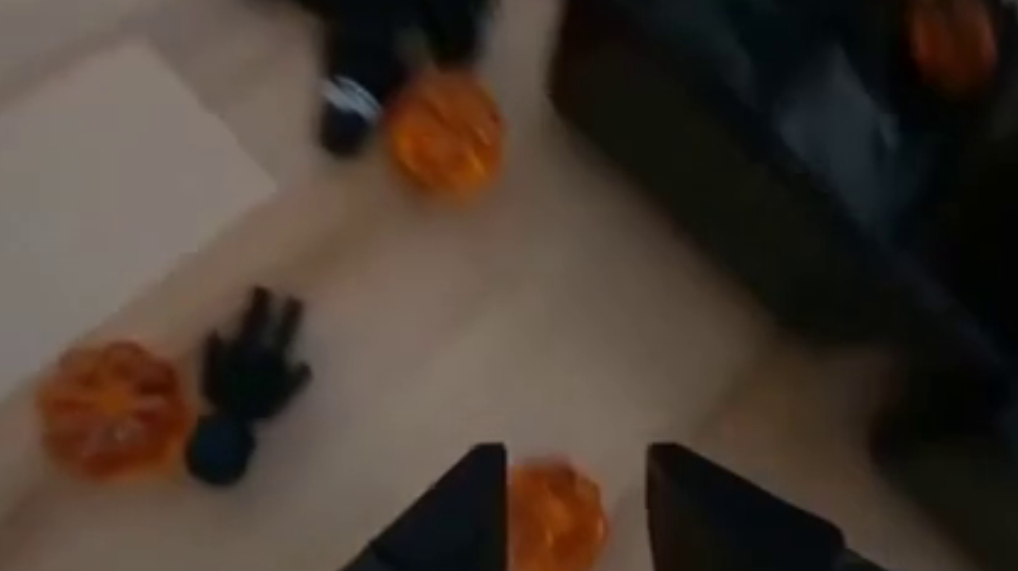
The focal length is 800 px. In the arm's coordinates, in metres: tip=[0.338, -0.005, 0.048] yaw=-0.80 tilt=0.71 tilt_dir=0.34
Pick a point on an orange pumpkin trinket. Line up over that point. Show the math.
Orange pumpkin trinket: pixel (109, 394)
Where the gripper would land: (481, 516)
Offset right in the image ≈ -0.068 m
Offset up in the image ≈ 0.017 m
Image right, in the arm's axes = (cos(yaw), sin(yaw)) = (cos(-0.80), sin(-0.80)) = (0.697, -0.717)
Image up, in the arm's axes = (-sin(yaw), cos(yaw)) = (0.717, 0.697)
Move = offset right × image right + offset up × image up = -0.068 × (0.697, -0.717) + 0.017 × (0.717, 0.697) = (-0.035, 0.061) m
Goal = tip + move = (0.338, -0.005) + (-0.035, 0.061) = (0.303, 0.056) m
Length of the move = √((-0.035)² + 0.061²) = 0.070 m
Lined up before the move (within 0.02 m)? 0.070 ≥ 0.02, so no
